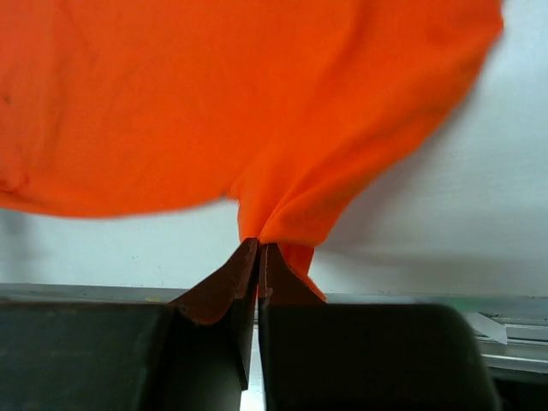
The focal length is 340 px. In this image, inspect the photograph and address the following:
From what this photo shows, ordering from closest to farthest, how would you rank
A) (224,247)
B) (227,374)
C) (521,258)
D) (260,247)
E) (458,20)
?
1. (227,374)
2. (260,247)
3. (458,20)
4. (521,258)
5. (224,247)

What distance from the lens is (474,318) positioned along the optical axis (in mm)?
229

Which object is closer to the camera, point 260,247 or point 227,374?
point 227,374

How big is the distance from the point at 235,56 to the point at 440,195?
0.17 meters

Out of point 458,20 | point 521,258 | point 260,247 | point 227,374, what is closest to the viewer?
point 227,374

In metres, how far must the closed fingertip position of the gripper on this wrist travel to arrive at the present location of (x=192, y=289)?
0.06

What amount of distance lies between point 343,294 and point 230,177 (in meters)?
0.13

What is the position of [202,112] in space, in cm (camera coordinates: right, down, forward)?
(-5.7, -7.7, 26.4)

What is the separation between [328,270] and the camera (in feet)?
0.88

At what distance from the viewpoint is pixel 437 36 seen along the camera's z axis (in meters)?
0.18

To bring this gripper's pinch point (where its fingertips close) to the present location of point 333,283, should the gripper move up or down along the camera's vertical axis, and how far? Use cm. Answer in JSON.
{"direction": "down", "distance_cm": 4.2}

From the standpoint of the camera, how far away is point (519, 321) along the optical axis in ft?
0.71

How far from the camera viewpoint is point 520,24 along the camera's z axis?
0.563ft

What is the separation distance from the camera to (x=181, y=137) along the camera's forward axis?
0.910 ft

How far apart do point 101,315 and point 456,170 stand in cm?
21.8

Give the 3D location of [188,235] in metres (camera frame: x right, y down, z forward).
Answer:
(-0.082, 0.024, 0.323)

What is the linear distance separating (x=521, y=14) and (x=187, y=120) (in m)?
0.22

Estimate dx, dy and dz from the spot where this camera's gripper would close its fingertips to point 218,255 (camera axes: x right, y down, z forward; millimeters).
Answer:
(-46, 25, 164)

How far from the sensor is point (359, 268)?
0.25m

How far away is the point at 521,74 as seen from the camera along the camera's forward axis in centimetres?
17.7

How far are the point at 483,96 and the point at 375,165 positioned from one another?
0.07 meters

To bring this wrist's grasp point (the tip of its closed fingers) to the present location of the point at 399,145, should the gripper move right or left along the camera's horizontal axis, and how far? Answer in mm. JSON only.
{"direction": "right", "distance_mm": 83}

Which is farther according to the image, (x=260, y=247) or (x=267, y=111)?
(x=267, y=111)

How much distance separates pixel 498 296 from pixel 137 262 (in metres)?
0.34

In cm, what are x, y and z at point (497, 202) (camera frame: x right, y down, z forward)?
(13.5, -0.5, 20.0)

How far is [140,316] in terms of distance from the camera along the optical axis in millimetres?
34
